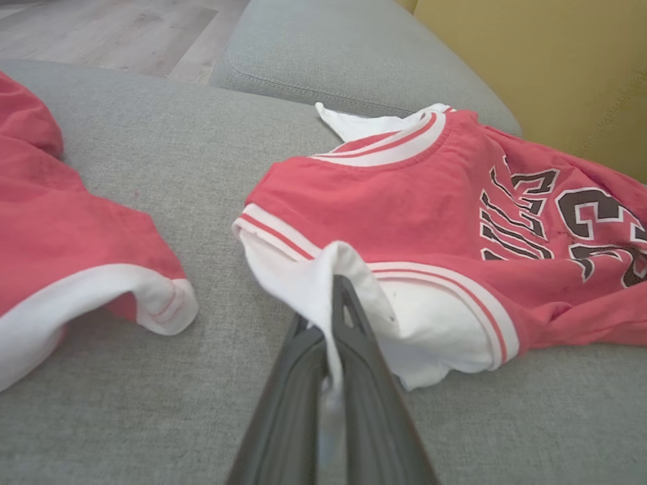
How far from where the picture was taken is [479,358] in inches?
5.41

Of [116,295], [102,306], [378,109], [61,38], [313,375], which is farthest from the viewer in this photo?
[61,38]

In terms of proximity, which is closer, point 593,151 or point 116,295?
point 116,295

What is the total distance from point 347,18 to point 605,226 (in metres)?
0.707

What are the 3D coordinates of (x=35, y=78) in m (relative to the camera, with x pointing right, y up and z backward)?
(-0.246, 0.140, -0.277)

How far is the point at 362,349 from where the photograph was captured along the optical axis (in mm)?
73

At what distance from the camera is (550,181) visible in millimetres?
271

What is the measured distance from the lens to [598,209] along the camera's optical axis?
236 millimetres

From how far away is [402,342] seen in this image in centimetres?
12.4

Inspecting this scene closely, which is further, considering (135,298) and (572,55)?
(572,55)

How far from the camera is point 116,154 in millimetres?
214

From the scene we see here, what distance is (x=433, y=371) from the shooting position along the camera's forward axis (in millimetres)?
140

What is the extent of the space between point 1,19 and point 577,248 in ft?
6.448

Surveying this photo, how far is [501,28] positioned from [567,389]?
87.9 cm

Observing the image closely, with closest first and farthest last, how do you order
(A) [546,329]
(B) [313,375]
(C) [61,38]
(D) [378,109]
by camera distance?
(B) [313,375], (A) [546,329], (D) [378,109], (C) [61,38]

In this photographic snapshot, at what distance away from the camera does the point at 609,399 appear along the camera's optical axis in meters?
0.160

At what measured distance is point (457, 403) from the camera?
0.143m

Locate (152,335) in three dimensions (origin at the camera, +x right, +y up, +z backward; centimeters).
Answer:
(-7.1, -3.9, -13.6)

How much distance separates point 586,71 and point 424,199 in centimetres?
56.3

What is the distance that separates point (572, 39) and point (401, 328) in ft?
2.351

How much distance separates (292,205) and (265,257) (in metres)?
0.039

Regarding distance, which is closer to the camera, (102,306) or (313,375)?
(313,375)

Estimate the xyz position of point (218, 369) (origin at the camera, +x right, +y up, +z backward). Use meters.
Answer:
(-0.043, -0.052, -0.133)
